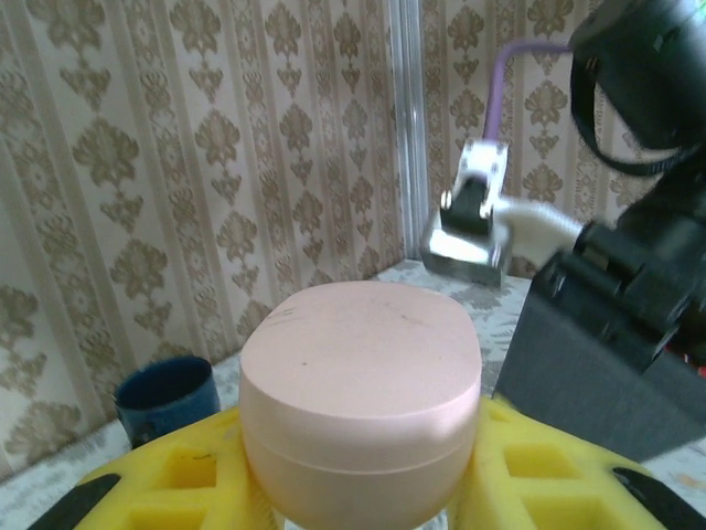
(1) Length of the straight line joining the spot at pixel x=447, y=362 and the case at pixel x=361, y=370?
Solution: 14 mm
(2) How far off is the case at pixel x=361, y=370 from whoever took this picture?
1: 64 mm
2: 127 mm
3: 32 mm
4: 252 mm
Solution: 1
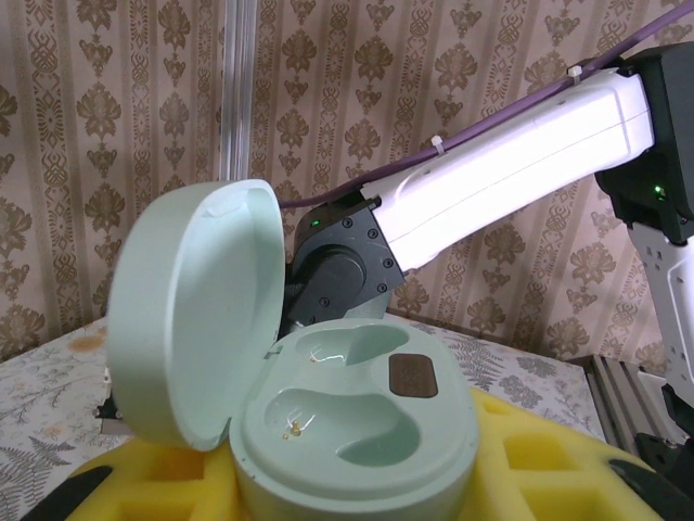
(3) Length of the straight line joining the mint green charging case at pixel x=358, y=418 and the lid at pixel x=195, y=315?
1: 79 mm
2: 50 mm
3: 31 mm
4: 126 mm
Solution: 3
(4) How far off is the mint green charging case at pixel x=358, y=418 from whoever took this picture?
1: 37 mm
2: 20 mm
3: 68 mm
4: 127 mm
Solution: 3
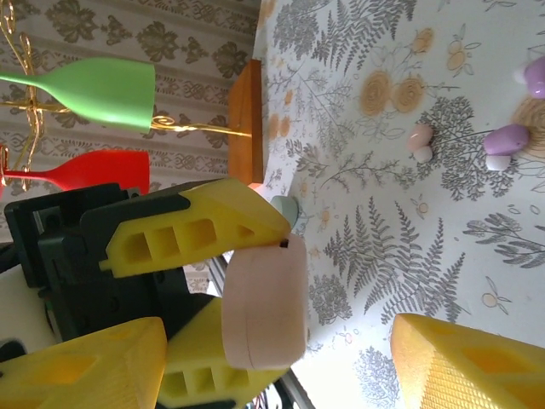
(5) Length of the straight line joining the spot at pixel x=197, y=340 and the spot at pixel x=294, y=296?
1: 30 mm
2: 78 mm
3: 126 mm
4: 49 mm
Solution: 4
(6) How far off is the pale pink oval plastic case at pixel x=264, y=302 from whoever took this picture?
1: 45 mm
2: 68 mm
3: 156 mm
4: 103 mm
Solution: 4
